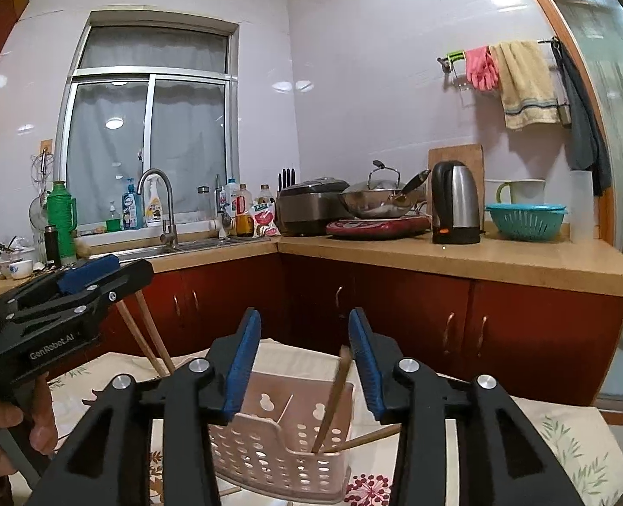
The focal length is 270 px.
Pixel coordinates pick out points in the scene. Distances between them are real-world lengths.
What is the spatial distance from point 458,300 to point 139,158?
1640mm

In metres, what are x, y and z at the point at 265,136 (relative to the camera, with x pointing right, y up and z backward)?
(-0.292, 0.743, -1.569)

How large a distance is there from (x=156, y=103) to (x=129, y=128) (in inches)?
9.21

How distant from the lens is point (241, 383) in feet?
0.254

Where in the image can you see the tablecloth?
(564, 437)

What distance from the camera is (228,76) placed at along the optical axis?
1450 mm

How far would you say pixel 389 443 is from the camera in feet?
0.901

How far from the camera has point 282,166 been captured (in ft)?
5.447

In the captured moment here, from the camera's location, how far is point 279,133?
5.356ft

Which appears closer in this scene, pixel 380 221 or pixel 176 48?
pixel 380 221

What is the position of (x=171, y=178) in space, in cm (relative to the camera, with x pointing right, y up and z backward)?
(-83.5, 44.4, -139.8)

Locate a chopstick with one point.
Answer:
(333, 402)

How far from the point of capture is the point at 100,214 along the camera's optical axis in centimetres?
115.1

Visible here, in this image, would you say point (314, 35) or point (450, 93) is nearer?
point (450, 93)

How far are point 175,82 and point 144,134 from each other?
18.62 inches

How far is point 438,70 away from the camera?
884 millimetres

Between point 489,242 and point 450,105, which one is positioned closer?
point 489,242

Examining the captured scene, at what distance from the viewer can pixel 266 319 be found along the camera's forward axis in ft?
3.310

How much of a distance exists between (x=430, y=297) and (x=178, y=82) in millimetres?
1839
